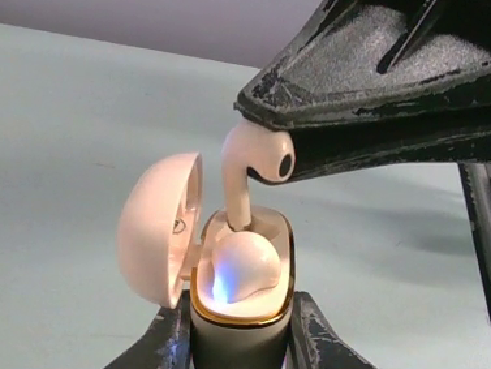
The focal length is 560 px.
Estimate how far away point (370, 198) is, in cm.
60.1
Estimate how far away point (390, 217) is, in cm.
58.5
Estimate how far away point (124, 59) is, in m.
0.727
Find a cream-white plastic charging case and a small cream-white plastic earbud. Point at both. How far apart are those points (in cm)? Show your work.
Cream-white plastic charging case: at (163, 257), depth ≈ 11.6 cm
Small cream-white plastic earbud: at (244, 252), depth ≈ 12.1 cm
Difference across the image ≈ 1.7 cm
Depth difference = 12.1 − 11.6 = 0.5 cm
Distance = √(difference across the image² + depth difference²) = √(1.7² + 0.5²) = 1.8 cm
